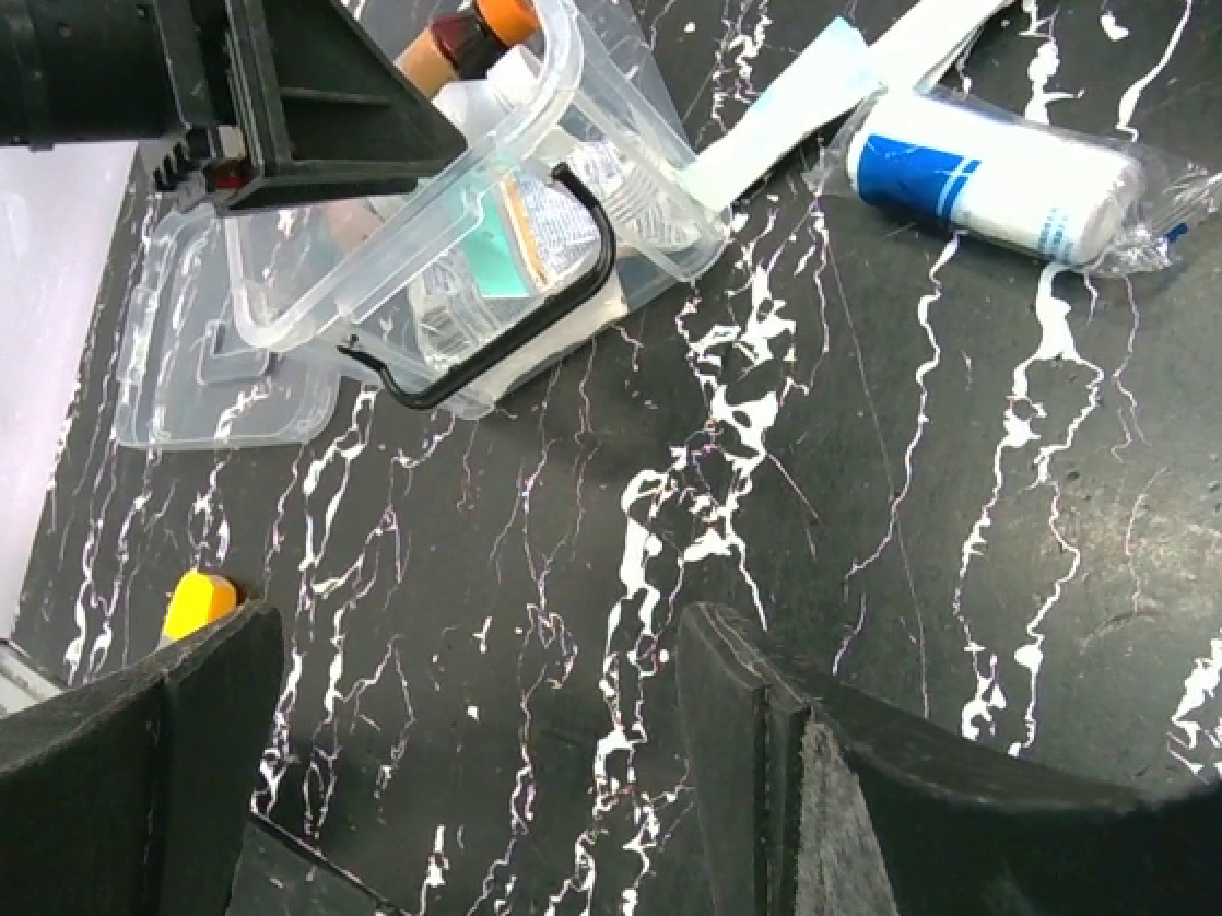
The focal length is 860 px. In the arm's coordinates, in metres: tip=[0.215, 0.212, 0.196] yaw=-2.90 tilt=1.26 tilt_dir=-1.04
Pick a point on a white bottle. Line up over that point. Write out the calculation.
White bottle: pixel (1039, 191)
Where the gripper would land: (846, 682)
Gap right in the image: about 0.082 m
Gap up in the image: about 0.134 m
Image right, in the arm's axes = (cos(yaw), sin(yaw)) = (cos(-2.90), sin(-2.90)) = (-0.971, -0.239)
Image up, in the arm's axes = (-sin(yaw), cos(yaw)) = (0.239, -0.971)
Move = gap right * image right + gap up * image up = 0.082 * (-0.971, -0.239) + 0.134 * (0.239, -0.971) = (-0.048, -0.150) m
New position = tip + move = (0.215, 0.212) + (-0.048, -0.150) = (0.167, 0.062) m
Length of the move = sqrt((-0.048)^2 + (-0.150)^2) = 0.157 m
Lined up before moving (within 0.02 m)? 0.157 >= 0.02, so no
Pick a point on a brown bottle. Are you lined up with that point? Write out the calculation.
Brown bottle: pixel (457, 49)
Where the gripper would land: (846, 682)
Gap right in the image: about -0.134 m
Gap up in the image: about 0.302 m
Image right, in the arm's axes = (cos(yaw), sin(yaw)) = (cos(-2.90), sin(-2.90)) = (-0.971, -0.239)
Image up, in the arm's axes = (-sin(yaw), cos(yaw)) = (0.239, -0.971)
Move = gap right * image right + gap up * image up = -0.134 * (-0.971, -0.239) + 0.302 * (0.239, -0.971) = (0.202, -0.261) m
New position = tip + move = (0.215, 0.212) + (0.202, -0.261) = (0.417, -0.049) m
Length of the move = sqrt(0.202^2 + (-0.261)^2) = 0.330 m
Lined up (within 0.02 m)? 0.330 >= 0.02, so no
